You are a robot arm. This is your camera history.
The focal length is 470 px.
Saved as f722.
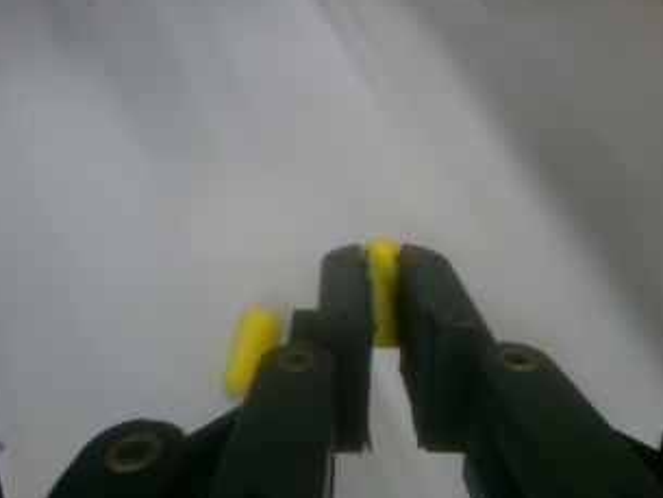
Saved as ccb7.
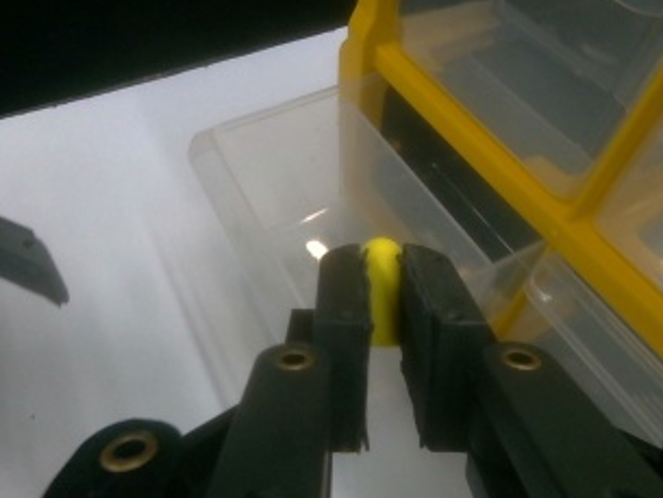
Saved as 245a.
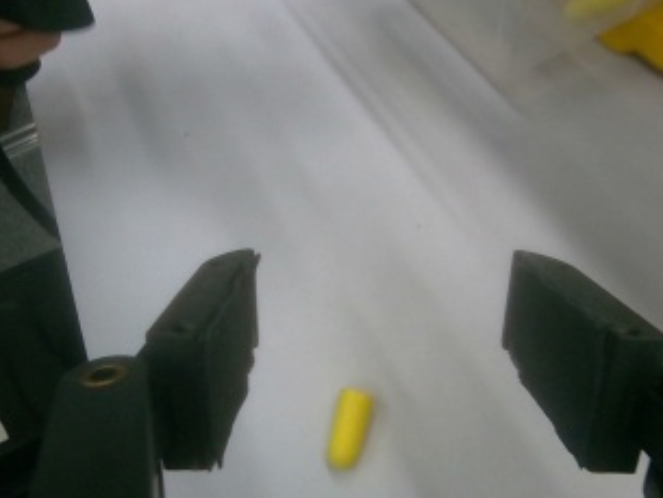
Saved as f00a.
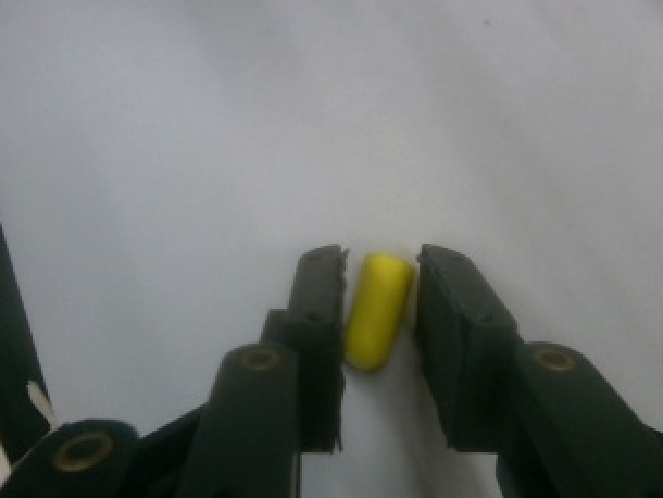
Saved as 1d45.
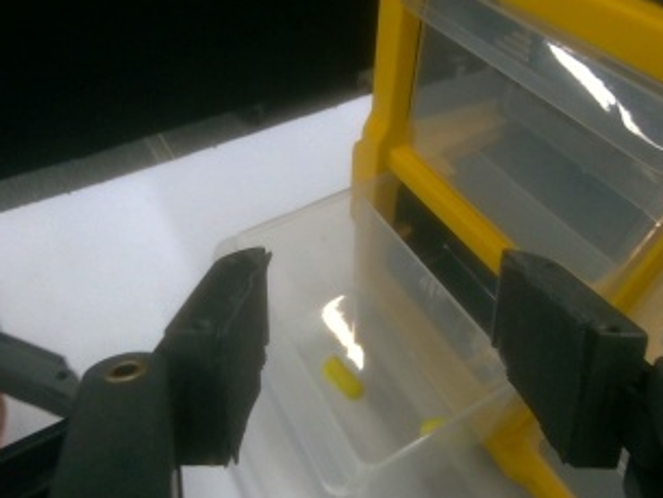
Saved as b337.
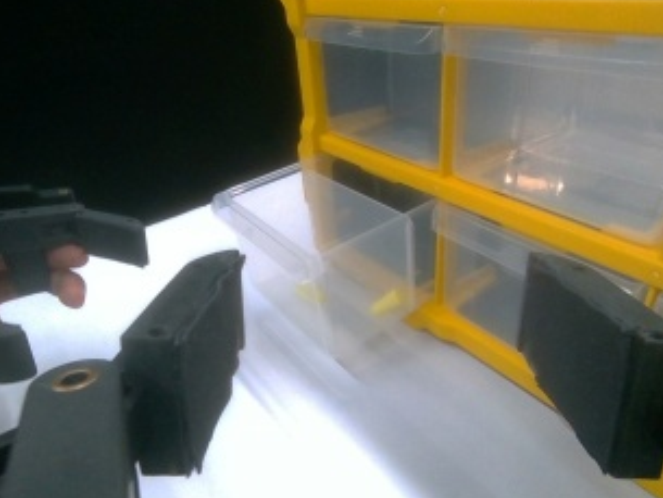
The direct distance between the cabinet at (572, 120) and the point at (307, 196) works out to 0.21 m.
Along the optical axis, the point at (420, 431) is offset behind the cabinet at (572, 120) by 0.06 m.
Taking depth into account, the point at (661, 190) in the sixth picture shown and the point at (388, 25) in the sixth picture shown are 0.16 m apart.
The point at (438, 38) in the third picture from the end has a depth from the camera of 0.13 m.
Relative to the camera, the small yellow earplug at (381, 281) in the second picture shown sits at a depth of 0.10 m.
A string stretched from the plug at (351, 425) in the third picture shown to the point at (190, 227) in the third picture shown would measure 0.11 m.
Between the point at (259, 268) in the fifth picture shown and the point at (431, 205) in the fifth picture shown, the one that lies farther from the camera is the point at (431, 205) in the fifth picture shown.
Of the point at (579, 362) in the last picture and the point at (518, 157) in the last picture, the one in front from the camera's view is the point at (579, 362) in the last picture.
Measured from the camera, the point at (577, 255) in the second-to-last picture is 0.17 m away.
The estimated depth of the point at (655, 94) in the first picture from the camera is 0.17 m.
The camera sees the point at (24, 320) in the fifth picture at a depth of 0.30 m.
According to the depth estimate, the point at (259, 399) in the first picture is 0.06 m from the camera.
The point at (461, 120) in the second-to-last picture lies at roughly 0.20 m from the camera.
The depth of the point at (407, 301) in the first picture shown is 0.09 m.
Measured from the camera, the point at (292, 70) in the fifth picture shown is 1.05 m away.
